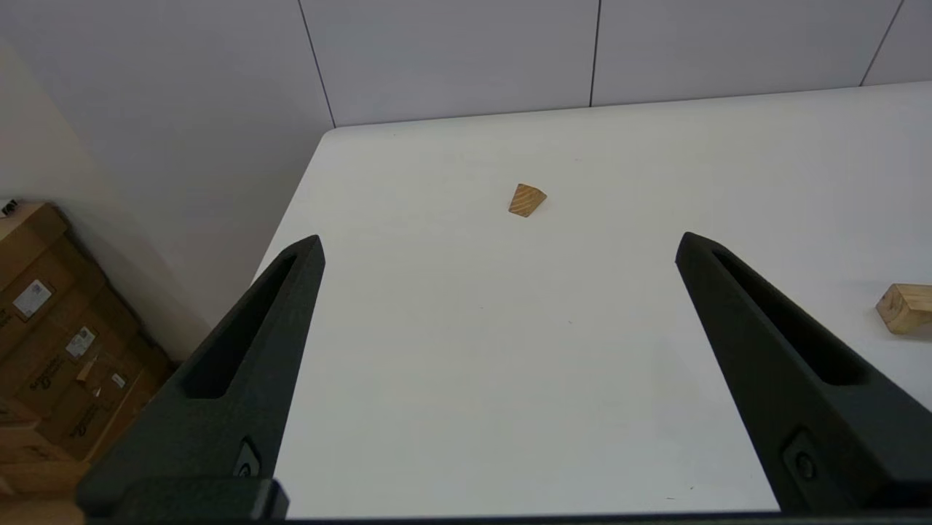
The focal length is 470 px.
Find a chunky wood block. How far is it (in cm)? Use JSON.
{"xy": [904, 307], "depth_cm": 36.1}
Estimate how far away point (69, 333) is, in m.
0.941
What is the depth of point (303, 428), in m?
0.355
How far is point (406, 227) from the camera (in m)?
0.526
